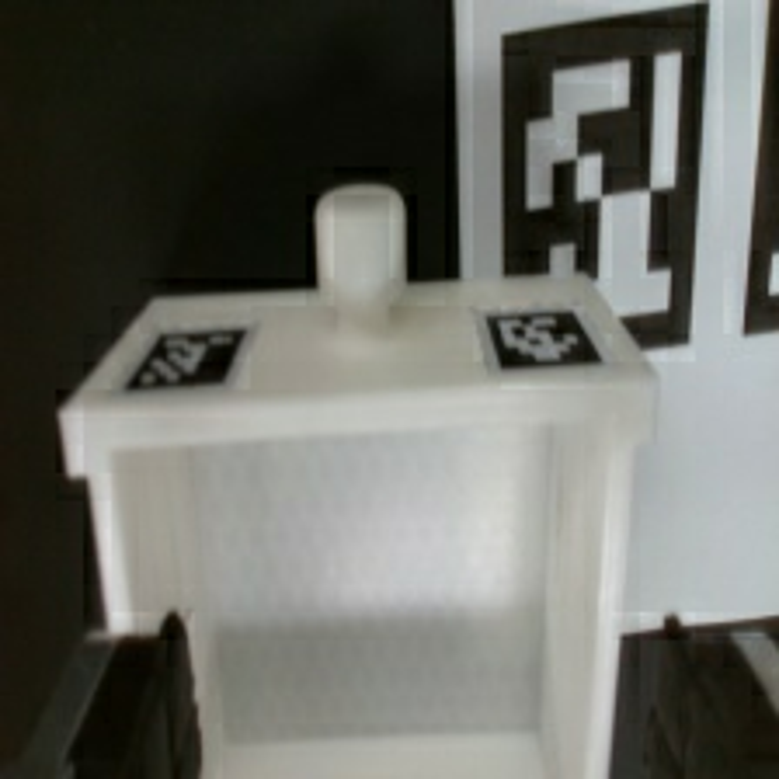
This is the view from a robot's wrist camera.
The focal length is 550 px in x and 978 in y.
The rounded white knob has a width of 1.8 cm.
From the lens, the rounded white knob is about 11.1 cm away.
